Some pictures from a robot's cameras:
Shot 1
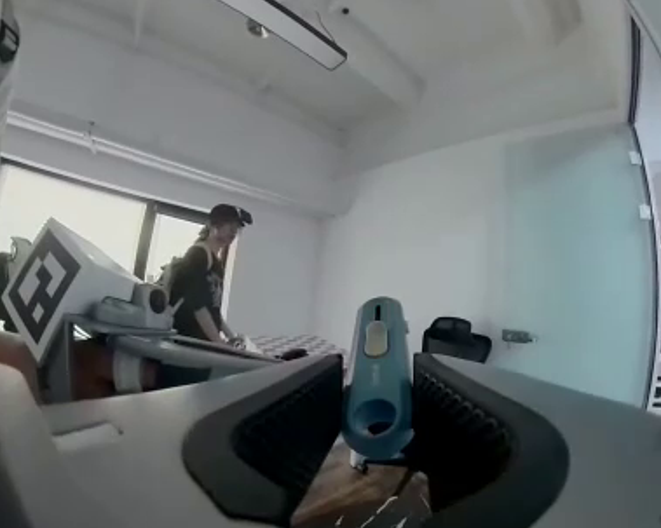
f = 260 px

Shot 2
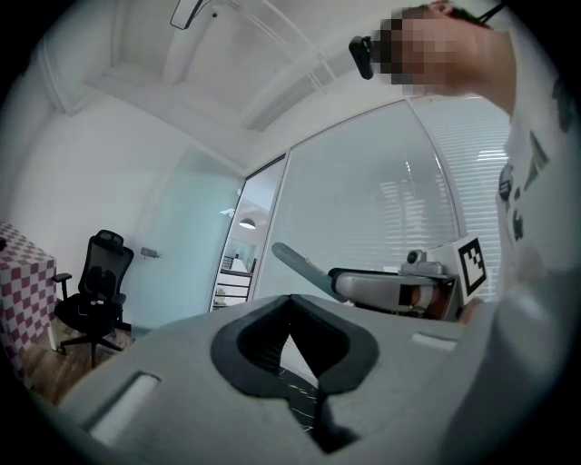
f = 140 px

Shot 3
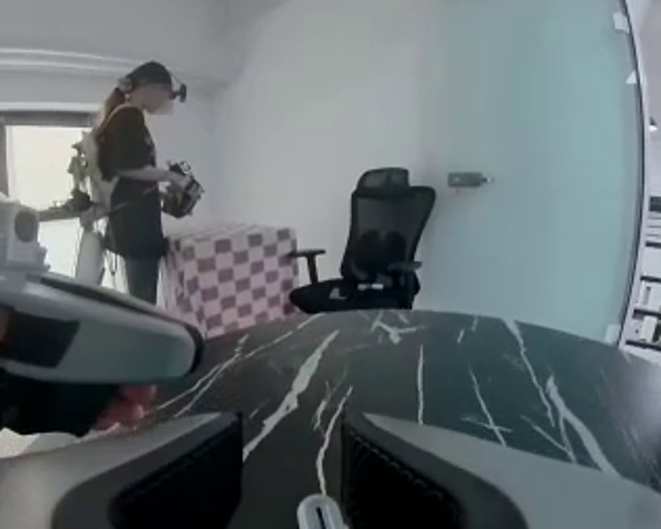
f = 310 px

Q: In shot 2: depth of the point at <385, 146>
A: 0.62 metres
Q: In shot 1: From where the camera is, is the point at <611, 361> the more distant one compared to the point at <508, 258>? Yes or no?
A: no
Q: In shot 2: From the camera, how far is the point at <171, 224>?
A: 1.29 metres
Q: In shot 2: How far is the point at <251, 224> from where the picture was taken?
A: 2.22 metres
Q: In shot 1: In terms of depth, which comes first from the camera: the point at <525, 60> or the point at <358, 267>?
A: the point at <525, 60>
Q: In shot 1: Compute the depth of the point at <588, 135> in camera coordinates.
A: 1.10 metres
